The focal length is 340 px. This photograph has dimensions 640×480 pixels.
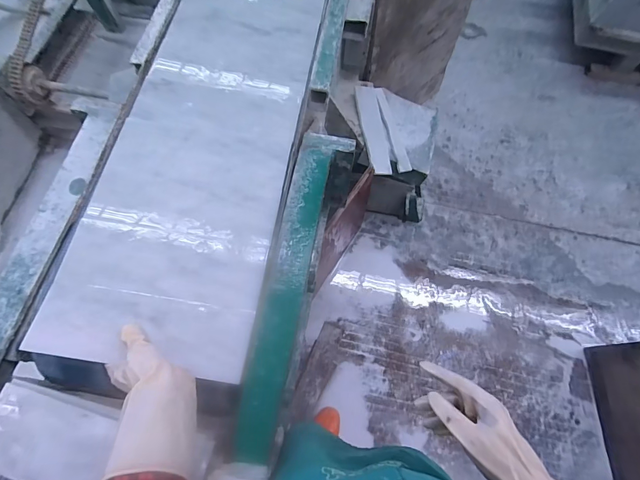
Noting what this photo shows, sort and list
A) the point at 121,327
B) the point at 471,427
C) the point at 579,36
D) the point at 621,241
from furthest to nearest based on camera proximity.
the point at 579,36
the point at 621,241
the point at 121,327
the point at 471,427

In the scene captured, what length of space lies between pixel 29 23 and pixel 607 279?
7.442ft

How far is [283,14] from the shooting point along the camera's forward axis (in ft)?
2.385

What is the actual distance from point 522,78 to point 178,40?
162.6 cm

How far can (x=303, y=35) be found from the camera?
0.704 meters

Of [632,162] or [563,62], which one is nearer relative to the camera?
[632,162]

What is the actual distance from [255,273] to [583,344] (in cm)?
126.1

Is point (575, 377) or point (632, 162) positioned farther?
point (632, 162)

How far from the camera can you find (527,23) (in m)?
1.766

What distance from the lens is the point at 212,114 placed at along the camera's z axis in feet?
2.053

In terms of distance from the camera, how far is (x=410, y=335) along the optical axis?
121.7cm

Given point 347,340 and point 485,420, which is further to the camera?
point 347,340

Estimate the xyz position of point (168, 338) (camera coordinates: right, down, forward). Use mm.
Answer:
(-211, 137, 479)

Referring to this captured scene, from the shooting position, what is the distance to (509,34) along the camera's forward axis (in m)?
1.780

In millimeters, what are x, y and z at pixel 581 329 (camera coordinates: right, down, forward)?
(917, 313, 1208)

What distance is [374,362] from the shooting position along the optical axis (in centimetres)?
118.8

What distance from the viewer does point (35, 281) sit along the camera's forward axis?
1.807ft

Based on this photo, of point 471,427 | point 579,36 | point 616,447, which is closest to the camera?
point 471,427

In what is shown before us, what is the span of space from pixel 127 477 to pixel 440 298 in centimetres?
114.6

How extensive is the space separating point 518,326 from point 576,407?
0.968 ft

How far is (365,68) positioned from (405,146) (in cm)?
28.4

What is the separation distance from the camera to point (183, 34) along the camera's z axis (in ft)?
2.304

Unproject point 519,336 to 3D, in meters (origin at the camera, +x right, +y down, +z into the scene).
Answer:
(0.707, 0.344, 1.221)
